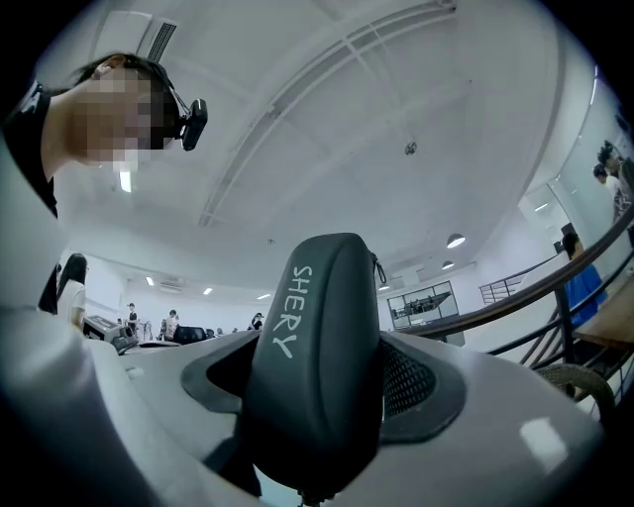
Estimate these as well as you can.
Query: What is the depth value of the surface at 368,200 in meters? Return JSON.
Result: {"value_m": 3.48}
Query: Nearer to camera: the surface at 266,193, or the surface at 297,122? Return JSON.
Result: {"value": "surface at 297,122"}
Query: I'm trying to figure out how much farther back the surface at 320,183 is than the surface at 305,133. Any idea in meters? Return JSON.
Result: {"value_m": 0.97}
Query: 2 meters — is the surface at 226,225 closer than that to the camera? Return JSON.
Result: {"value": false}
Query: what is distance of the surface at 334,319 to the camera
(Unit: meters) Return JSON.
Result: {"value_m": 0.09}
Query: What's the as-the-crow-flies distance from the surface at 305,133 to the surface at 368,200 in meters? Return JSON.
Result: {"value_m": 2.17}
